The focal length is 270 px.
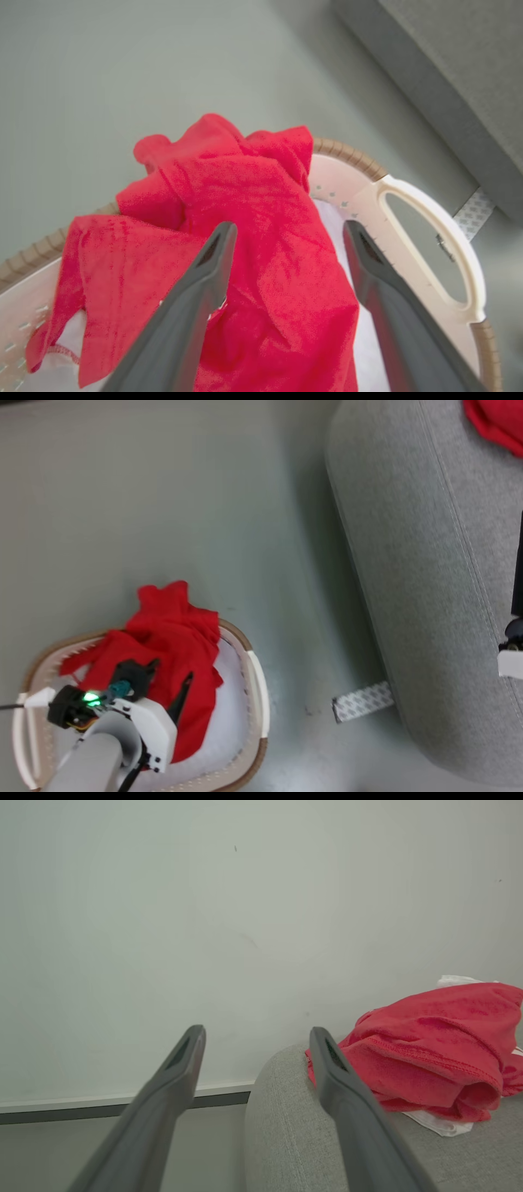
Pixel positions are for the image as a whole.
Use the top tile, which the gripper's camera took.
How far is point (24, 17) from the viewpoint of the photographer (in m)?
0.341

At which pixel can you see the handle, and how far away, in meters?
(471,310), 0.152 meters

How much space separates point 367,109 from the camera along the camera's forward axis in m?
0.387

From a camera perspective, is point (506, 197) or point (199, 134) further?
point (506, 197)

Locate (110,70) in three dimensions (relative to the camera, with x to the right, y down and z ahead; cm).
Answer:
(-18.3, -15.3, 33.8)

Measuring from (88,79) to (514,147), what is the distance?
49.1 cm

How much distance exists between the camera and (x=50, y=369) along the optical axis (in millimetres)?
181

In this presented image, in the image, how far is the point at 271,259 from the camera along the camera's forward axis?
16.6cm

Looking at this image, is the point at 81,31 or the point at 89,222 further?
the point at 81,31

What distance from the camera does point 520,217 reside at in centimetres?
31.1

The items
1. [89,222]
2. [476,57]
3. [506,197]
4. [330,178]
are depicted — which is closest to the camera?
[89,222]

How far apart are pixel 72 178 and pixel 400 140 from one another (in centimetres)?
42.0

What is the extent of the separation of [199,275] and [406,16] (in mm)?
354

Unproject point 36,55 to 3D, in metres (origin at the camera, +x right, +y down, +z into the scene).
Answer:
(-0.267, -0.167, 0.328)

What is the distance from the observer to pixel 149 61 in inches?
13.82

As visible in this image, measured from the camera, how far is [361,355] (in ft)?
0.785

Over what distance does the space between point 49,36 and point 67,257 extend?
1.110 feet

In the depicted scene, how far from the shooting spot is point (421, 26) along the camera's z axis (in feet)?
0.911
